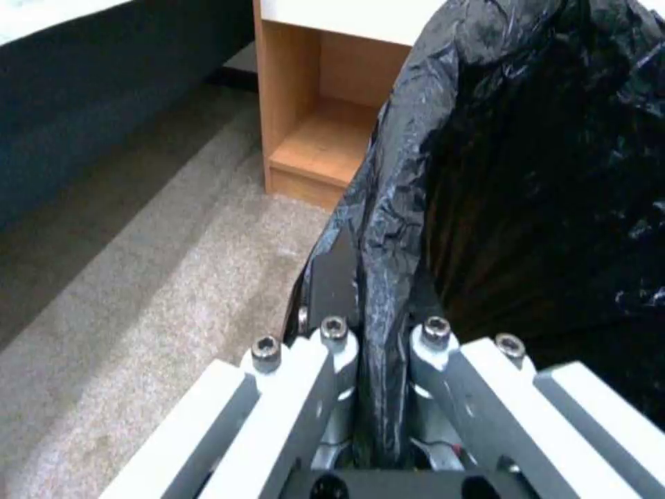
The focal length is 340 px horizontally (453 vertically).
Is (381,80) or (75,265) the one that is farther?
(381,80)

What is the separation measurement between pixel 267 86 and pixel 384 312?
628 millimetres

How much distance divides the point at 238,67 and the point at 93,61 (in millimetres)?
730

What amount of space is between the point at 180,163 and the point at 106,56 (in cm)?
39.0

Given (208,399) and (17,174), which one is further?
(17,174)

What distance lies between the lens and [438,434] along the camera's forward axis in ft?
0.302

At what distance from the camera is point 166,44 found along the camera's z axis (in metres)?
0.541

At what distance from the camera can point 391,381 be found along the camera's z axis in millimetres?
89

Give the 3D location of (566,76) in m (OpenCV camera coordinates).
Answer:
(0.102, -0.056, 0.144)

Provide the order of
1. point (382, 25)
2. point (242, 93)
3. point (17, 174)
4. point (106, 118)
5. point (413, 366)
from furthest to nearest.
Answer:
1. point (242, 93)
2. point (382, 25)
3. point (106, 118)
4. point (17, 174)
5. point (413, 366)

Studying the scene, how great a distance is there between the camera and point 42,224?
66.5 cm

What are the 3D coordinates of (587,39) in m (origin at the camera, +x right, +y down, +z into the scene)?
(0.105, -0.065, 0.136)

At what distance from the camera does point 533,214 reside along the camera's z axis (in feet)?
0.610

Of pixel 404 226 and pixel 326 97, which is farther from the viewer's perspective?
pixel 326 97

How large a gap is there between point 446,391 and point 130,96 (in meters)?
0.562

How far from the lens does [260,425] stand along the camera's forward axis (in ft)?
0.222

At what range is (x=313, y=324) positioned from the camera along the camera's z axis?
0.098 meters

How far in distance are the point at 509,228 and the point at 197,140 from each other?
0.863m

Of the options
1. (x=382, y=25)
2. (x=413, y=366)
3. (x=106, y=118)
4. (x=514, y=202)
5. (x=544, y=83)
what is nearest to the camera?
(x=413, y=366)

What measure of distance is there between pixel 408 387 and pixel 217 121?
0.984 m

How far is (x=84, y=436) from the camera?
43.6 centimetres

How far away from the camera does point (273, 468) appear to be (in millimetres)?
60

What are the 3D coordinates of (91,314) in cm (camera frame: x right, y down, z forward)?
(-39.3, 8.0, 54.9)
